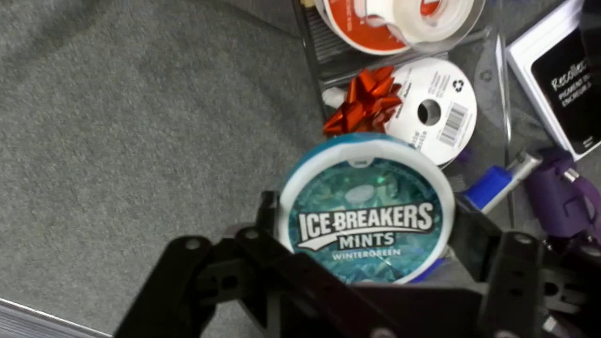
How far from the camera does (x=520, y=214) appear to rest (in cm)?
33.8

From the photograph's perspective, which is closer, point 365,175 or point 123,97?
point 365,175

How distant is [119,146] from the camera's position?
0.939 ft

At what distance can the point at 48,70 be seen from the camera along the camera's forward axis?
0.262 metres

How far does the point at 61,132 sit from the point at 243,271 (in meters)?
0.247

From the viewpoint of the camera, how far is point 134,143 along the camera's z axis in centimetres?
28.7

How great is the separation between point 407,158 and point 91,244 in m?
0.301

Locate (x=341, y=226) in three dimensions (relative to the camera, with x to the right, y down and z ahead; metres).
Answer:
(0.018, 0.024, 0.151)

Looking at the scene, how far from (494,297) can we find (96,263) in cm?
34.1

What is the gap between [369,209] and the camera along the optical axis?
14.8 cm

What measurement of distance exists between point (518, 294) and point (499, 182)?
0.620 ft

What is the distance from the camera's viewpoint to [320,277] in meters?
0.090

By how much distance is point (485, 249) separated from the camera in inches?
5.03

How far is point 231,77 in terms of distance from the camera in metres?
0.276

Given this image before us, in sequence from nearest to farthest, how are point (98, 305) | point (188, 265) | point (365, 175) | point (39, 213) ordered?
point (188, 265)
point (365, 175)
point (39, 213)
point (98, 305)

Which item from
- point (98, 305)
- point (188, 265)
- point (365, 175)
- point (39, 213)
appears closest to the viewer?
point (188, 265)

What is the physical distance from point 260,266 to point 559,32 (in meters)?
0.312

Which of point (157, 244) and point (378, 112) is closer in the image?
point (378, 112)

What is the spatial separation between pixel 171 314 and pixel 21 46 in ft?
0.904

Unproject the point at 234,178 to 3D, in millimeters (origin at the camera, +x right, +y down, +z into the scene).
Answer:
(-59, 7, 305)

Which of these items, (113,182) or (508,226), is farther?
(508,226)

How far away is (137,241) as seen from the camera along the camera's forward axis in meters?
0.318

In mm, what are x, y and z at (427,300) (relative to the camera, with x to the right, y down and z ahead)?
(33, 34, 91)
